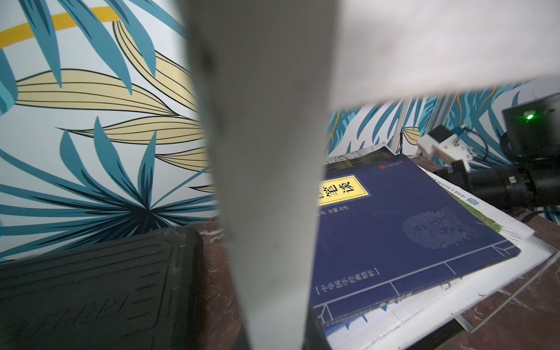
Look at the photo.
Operator: Judging by depth only, is the blue book at (409, 218) nearer to the viewer than pixel (141, 169)?
Robot: yep
Operator: Work out whether pixel (122, 310) or pixel (491, 326) is the more distant one.
Robot: pixel (491, 326)
Operator: nearer the camera? pixel (140, 310) or pixel (494, 335)
Robot: pixel (140, 310)
Operator: Length of the straight line joining pixel (491, 326) and the blue book at (409, 218), in centimetres?
Robot: approx. 29.3cm
Operator: How much distance lies between pixel (494, 335) and pixel (122, 310), point to point, in centimetres?
Robot: approx. 51.7cm
